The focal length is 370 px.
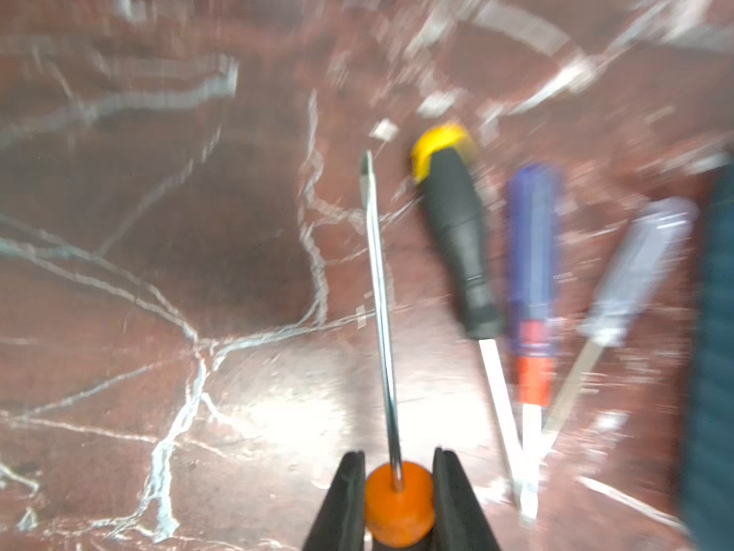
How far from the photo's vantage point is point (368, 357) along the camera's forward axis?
17.2cm

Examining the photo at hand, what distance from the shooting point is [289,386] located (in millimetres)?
169

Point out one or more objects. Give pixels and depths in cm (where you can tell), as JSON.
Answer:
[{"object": "yellow cap", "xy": [440, 139], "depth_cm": 14.2}, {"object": "clear-handled screwdriver", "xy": [634, 266]}, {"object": "blue screwdriver", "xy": [532, 260], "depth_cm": 16.0}]

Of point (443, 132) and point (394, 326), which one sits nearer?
point (443, 132)

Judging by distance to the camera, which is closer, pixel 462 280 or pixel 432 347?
pixel 462 280

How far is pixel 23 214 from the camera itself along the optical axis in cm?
15.1

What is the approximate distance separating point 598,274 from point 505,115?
9.0cm

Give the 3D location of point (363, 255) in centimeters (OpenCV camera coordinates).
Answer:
(-0.1, -0.9, 16.6)

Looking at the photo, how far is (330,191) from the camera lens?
0.162 m

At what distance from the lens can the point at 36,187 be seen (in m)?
0.151

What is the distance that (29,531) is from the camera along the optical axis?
16.5cm

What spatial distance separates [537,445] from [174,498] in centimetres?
17.0

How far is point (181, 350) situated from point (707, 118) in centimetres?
28.1

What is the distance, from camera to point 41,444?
0.531 ft

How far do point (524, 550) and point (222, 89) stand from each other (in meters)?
0.253

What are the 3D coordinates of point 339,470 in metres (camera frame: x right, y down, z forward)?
(-0.006, 0.040, 0.084)

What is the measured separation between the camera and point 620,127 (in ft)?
0.567
